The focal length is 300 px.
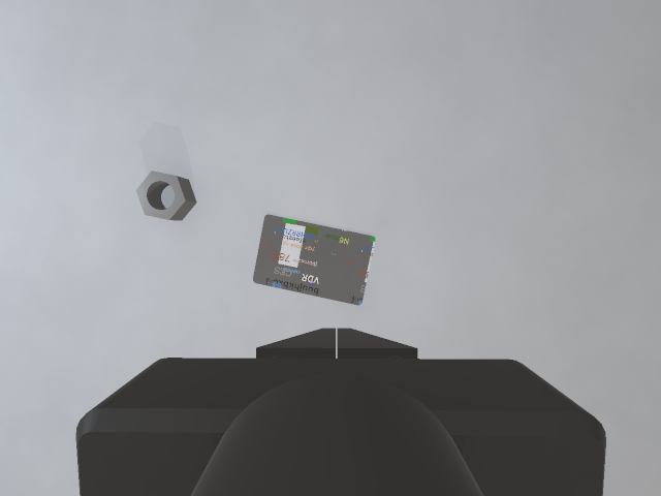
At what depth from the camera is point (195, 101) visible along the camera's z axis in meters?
0.226

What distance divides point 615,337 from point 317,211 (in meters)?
0.240

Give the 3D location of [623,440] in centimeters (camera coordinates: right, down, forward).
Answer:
(22.2, 14.6, 22.8)

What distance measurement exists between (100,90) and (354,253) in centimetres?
23.0

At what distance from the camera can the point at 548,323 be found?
22.5 cm

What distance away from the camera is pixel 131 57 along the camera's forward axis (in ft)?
0.743

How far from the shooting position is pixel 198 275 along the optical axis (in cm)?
23.6

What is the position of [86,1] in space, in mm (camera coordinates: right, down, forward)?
(-183, -184, 225)

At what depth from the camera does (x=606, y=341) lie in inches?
8.80

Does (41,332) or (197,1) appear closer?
(197,1)

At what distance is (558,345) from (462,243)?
0.346ft

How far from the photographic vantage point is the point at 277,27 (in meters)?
0.220

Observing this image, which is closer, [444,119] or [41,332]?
[444,119]

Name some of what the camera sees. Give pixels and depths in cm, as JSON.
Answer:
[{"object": "nut", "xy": [155, 191], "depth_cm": 22.5}, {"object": "card", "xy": [313, 259], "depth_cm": 22.9}]

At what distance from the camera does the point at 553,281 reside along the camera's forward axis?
0.730ft

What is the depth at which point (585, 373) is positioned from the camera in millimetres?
226

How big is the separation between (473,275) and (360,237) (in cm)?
8.9
